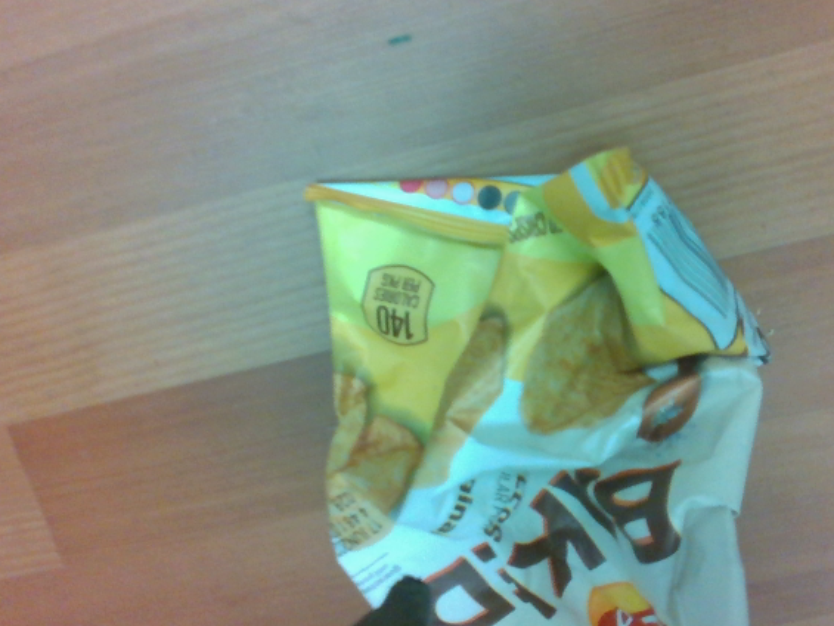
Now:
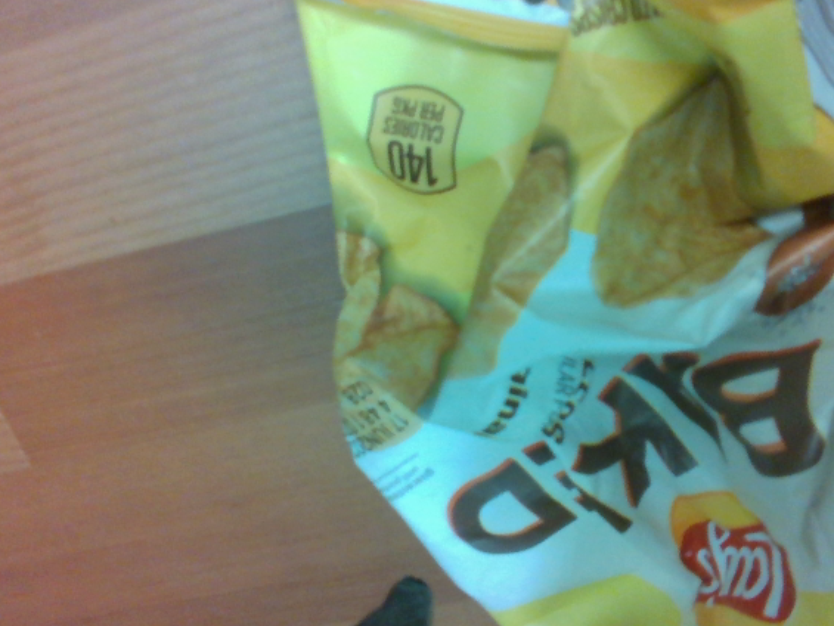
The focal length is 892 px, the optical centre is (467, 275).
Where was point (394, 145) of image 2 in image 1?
[382, 309]
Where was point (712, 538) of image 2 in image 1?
[620, 623]
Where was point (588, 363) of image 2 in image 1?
[520, 478]
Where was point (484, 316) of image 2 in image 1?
[441, 440]
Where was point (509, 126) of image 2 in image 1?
[468, 298]
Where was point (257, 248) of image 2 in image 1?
[269, 385]
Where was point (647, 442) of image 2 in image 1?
[568, 542]
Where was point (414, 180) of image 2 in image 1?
[395, 335]
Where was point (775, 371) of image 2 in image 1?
[649, 483]
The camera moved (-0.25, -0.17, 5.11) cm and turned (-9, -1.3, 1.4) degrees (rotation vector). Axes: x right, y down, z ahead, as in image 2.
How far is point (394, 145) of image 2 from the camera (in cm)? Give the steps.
In image 1: (382, 309)
Lens distortion: small
Corrected for the turn = (382, 309) rotated by (9, 1.3, -1.4) degrees = (401, 170)
Shift in y = 170 − 145 = 25 px
Pixels from centre = 170 − 275 = -105 px
Depth = (focal length × move down − pixels from centre × move ahead) / shift = (892 × (-0.17) − (-105) × 5.11) / 25 = (-151.64 − (-536.55)) / 25 = 384.91 / 25 = 15.4 cm
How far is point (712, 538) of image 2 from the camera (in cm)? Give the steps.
In image 1: (620, 623)
Lens distortion: small
Corrected for the turn = (620, 623) rotated by (9, 1.3, -1.4) degrees = (640, 467)
Shift in x = 640 − 712 = -72 px
Pixels from centre = 640 − 467 = 173 px
Depth = (focal length × move right − pixels from centre × move ahead) / shift = (892 × (-0.25) − 173 × 5.11) / (-72) = (-223 − 884.03) / (-72) = -1107.03 / (-72) = 15.4 cm
